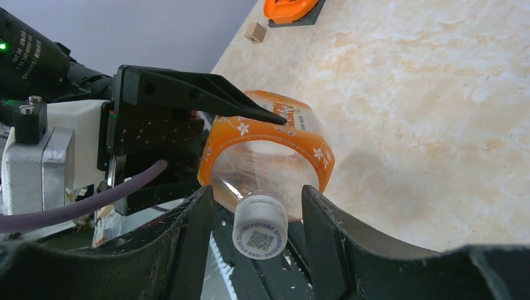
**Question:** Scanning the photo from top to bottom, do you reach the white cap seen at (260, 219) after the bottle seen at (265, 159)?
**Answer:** yes

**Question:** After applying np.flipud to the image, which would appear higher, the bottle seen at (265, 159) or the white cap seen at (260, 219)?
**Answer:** the white cap

